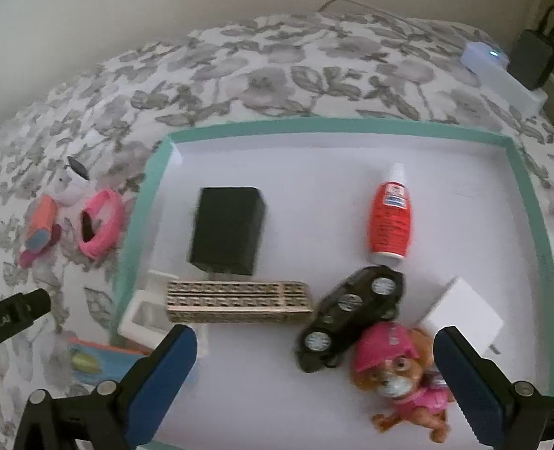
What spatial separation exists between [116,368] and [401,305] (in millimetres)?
164

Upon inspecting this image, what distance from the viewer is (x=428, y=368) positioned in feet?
0.379

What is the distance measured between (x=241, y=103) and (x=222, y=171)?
8.5cm

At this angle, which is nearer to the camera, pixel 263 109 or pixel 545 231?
pixel 545 231

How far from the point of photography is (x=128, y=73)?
362 mm

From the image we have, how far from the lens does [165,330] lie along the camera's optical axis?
15.0 cm

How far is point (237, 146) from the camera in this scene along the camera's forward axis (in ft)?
0.752

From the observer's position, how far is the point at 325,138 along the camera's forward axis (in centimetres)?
21.2

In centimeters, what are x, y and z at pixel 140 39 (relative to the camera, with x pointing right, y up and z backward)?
(-27.0, 35.2, -41.8)

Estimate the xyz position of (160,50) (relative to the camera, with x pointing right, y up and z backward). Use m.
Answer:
(-0.196, 0.281, -0.375)

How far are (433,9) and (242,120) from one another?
396 millimetres

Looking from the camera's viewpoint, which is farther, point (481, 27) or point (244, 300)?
point (481, 27)

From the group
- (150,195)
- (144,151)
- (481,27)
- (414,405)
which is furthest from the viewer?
(481,27)

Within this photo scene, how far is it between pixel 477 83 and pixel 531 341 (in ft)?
0.916

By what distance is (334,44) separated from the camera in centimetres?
29.6

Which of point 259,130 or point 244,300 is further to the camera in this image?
point 259,130

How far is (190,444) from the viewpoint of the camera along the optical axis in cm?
14.1

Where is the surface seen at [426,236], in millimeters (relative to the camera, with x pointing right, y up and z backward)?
(100, -7, -175)

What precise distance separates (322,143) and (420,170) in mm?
79

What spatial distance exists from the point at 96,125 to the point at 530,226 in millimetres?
476

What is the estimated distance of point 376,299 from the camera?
0.440 ft

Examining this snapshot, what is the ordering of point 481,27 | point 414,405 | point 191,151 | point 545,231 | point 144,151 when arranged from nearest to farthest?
point 414,405
point 545,231
point 191,151
point 144,151
point 481,27

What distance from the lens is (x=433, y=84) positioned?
0.244 meters
